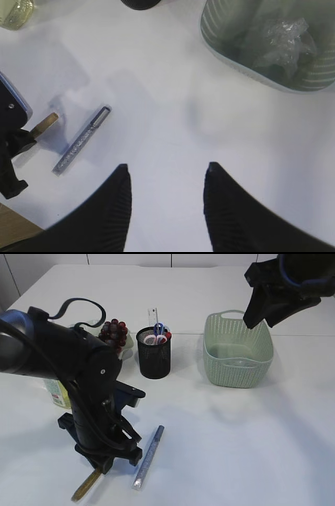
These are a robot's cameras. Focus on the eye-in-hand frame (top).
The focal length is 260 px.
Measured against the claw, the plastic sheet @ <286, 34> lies right.
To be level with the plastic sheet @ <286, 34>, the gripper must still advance 20 cm.
